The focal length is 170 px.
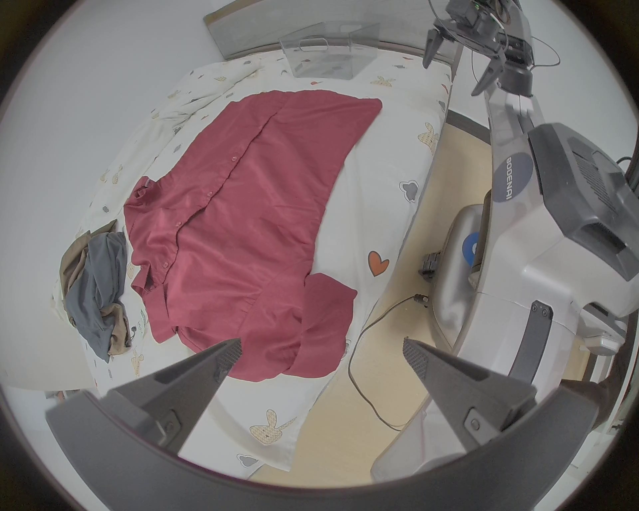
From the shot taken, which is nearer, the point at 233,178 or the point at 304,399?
the point at 304,399

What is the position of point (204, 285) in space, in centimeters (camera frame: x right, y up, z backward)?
(-17.6, -4.6, -23.3)

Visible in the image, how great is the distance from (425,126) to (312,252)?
36.7 cm

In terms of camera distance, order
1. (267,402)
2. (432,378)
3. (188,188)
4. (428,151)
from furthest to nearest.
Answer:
1. (188,188)
2. (428,151)
3. (267,402)
4. (432,378)

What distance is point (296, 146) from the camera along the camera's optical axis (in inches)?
11.84

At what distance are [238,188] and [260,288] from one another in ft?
0.68

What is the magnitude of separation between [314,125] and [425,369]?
418mm

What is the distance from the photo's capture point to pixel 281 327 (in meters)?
0.21

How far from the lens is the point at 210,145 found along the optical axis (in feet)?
1.18

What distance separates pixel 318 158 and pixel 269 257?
0.650 ft

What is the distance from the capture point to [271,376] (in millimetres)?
166

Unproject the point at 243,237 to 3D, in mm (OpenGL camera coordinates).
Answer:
(-121, 30, -260)

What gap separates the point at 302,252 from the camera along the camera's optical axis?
0.730 feet

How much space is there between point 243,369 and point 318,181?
290 mm

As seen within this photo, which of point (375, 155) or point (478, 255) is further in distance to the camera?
point (375, 155)

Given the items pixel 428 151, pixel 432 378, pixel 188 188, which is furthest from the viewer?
pixel 188 188

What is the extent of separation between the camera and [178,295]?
234 millimetres

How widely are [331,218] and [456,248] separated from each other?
309 millimetres

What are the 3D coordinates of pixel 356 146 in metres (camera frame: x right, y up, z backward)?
(0.069, 0.204, -0.285)

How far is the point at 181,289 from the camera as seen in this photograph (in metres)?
0.23

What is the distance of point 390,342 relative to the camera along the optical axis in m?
0.52

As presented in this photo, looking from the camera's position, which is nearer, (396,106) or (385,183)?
(385,183)

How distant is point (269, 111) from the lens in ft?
1.16
